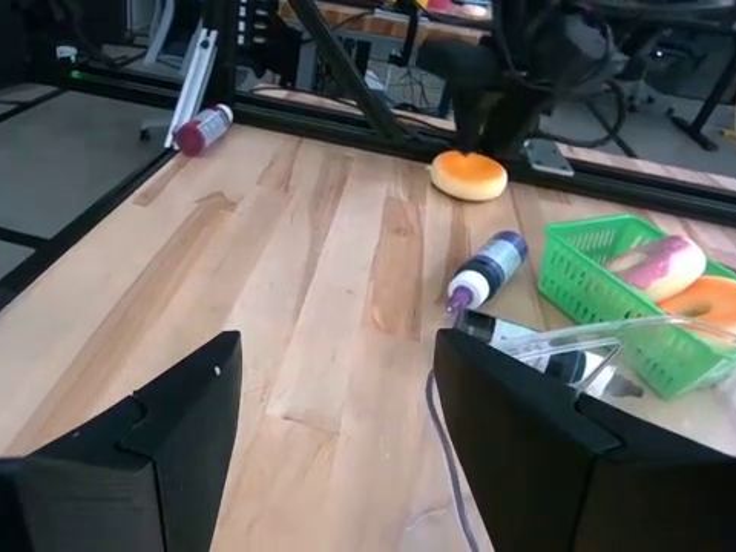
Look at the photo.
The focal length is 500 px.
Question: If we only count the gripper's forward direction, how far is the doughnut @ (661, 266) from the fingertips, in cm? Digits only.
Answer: 22.7

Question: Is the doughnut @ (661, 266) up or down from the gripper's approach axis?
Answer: down

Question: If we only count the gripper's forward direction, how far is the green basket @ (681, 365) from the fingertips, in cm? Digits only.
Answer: 16.6

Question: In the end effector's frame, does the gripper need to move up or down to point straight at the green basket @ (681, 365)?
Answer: down

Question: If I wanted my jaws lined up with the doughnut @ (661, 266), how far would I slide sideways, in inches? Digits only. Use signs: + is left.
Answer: -9.4

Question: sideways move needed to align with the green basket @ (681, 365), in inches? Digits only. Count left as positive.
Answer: -8.7

